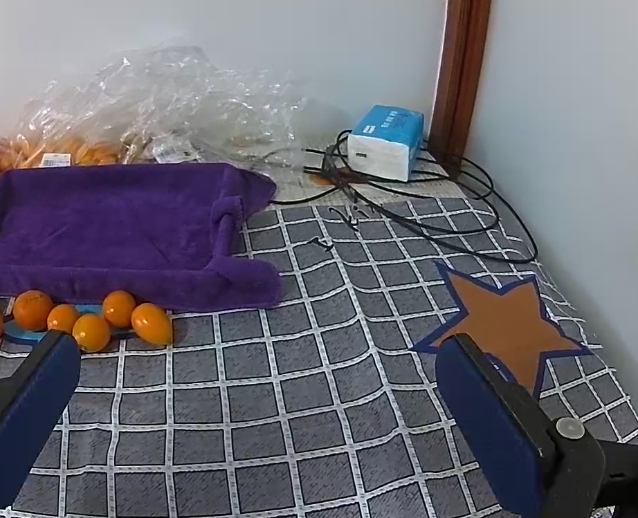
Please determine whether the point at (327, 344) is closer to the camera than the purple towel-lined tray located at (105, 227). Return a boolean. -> true
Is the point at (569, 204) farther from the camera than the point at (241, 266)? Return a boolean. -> true
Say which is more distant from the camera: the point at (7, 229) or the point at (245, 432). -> point at (7, 229)
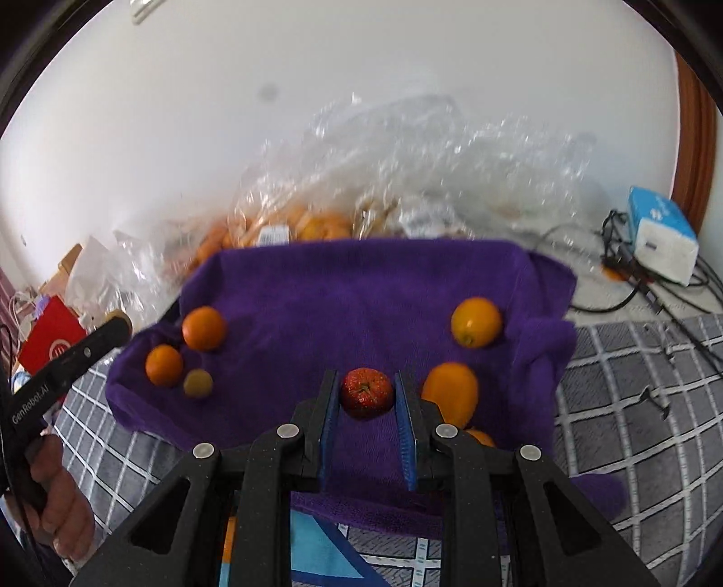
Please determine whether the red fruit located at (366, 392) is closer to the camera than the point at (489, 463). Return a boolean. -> false
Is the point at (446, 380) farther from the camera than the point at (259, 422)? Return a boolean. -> false
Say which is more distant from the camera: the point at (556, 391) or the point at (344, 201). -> point at (344, 201)
